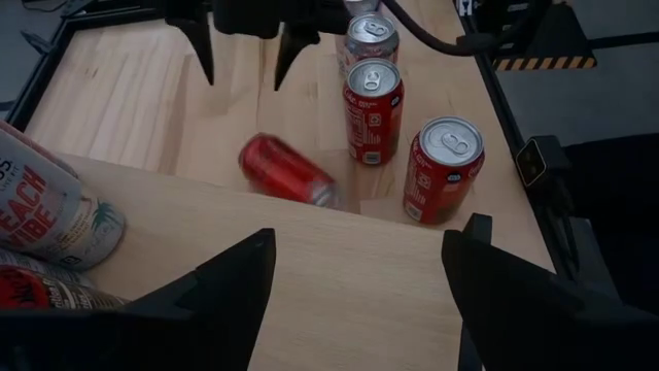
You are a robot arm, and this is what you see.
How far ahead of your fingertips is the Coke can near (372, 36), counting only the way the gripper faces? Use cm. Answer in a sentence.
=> In the gripper's forward direction, the gap from the tips to the Coke can near (372, 36) measures 30.7 cm.
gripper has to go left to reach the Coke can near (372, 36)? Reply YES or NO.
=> NO
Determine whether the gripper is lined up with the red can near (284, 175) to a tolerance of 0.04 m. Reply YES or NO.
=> NO
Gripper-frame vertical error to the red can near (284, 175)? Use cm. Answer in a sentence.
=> The up/down move of the end effector in its own frame that lines it up with the red can near (284, 175) is 5.7 cm down.
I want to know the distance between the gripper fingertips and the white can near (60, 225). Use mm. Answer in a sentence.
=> From the fingertips, the distance to the white can near (60, 225) comes to 200 mm.
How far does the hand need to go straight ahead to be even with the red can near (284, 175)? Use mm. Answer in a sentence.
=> In the pointing direction, the distance still to close between the jaws and the red can near (284, 175) is 252 mm.
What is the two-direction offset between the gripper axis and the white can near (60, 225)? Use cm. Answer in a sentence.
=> Aligning the claw with the white can near (60, 225) in the gripper's own frame takes 17.7 cm left and 3.5 cm down.
